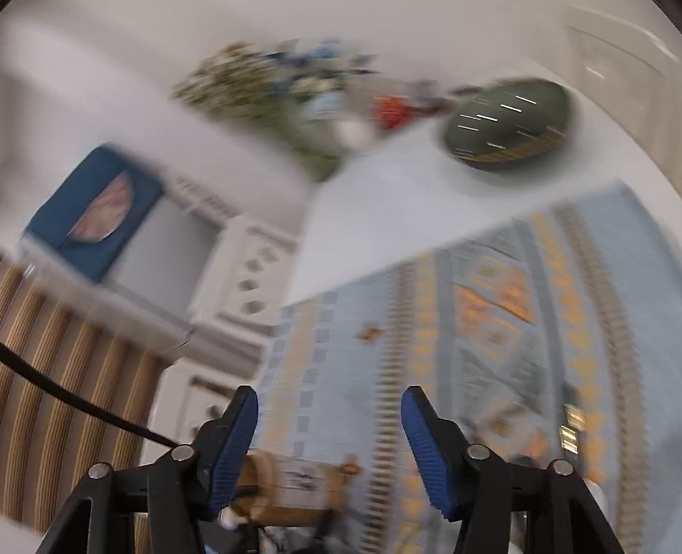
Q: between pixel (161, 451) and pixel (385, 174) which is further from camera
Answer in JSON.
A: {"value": "pixel (385, 174)"}
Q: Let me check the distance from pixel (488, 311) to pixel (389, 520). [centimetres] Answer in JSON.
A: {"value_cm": 26.6}
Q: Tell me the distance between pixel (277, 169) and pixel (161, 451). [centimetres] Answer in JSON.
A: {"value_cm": 79.1}
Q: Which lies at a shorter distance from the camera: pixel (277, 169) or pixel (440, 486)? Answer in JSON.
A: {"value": "pixel (440, 486)"}
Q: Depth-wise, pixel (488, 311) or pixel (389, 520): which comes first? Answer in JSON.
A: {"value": "pixel (389, 520)"}
